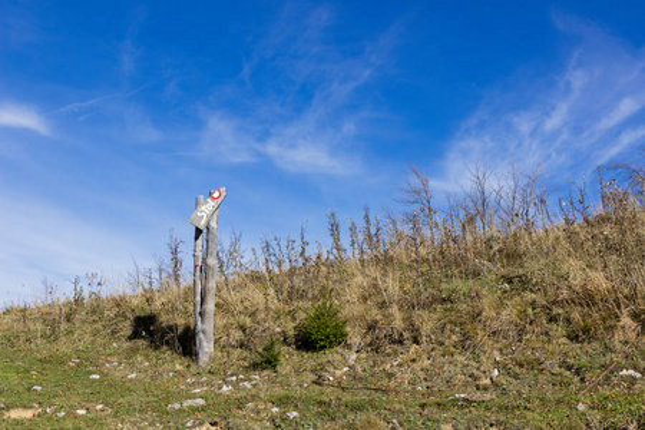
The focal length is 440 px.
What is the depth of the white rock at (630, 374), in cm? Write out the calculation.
Endpoints: (619, 371), (642, 376)
True size ≈ 29.5 cm
Size in pixels = sqrt((642 - 619)^2 + (376 - 371)^2) = 24 px
Distance = focal length * true size / size in pixels = 440 * 29.5 / 24 = 540.8 cm
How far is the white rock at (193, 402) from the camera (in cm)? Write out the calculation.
Endpoints: (181, 404), (205, 401)
True size ≈ 33.7 cm
Size in pixels = sqrt((205 - 181)^2 + (404 - 401)^2) = 24 px
Distance = focal length * true size / size in pixels = 440 * 33.7 / 24 = 617.8 cm
